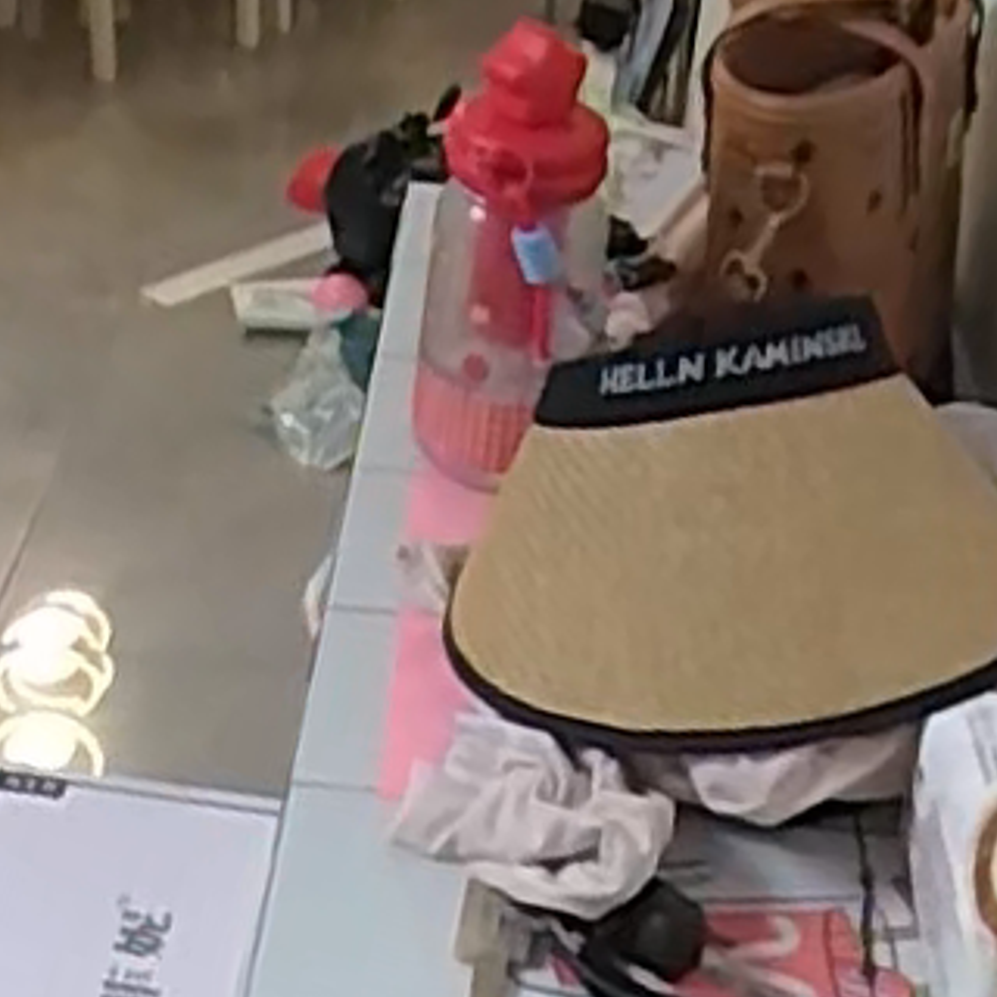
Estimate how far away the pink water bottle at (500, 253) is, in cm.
79.6
